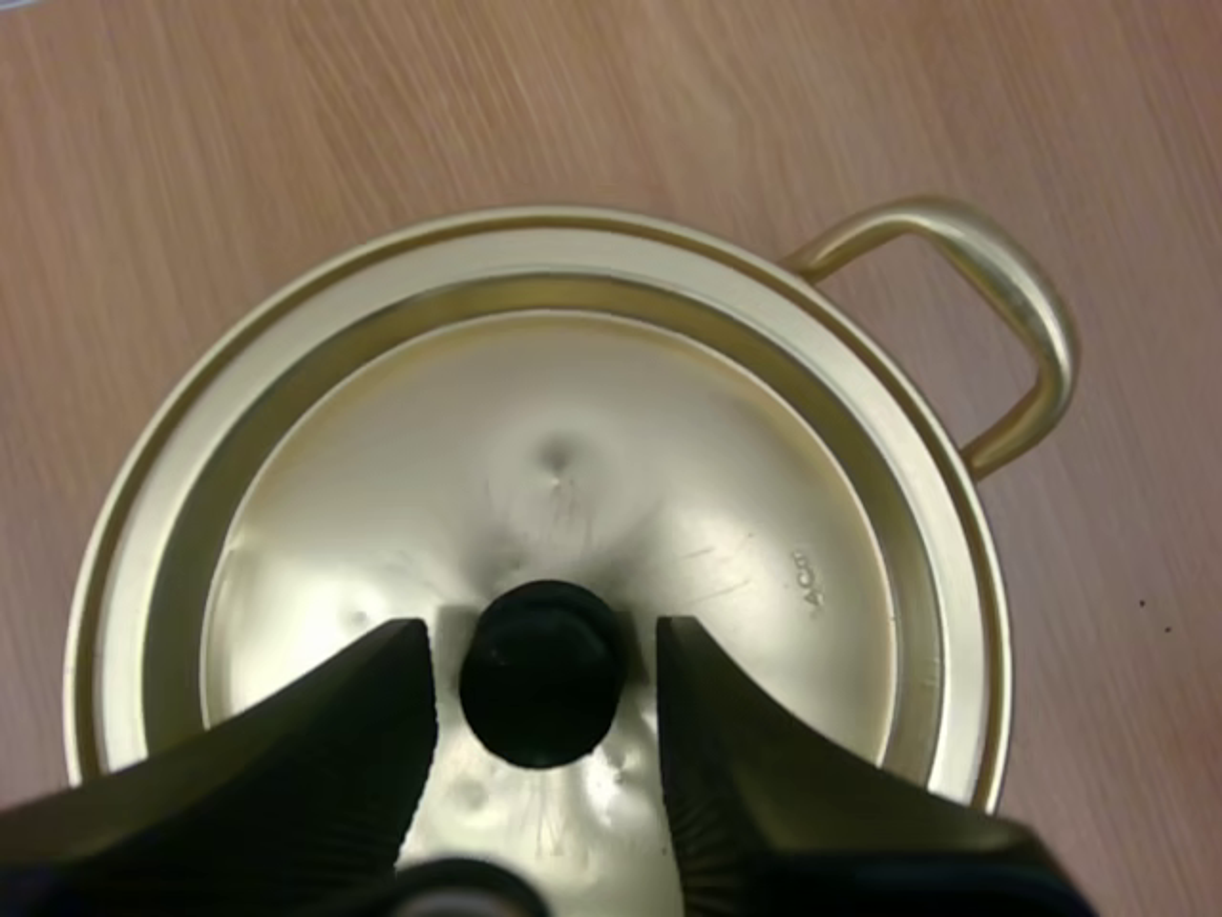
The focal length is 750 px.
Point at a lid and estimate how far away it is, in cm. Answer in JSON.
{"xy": [604, 402], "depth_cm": 14.8}
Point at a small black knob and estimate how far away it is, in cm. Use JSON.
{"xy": [545, 663], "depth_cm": 11.6}
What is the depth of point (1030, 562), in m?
0.213
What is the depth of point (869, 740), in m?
0.147
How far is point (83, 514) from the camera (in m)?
0.203
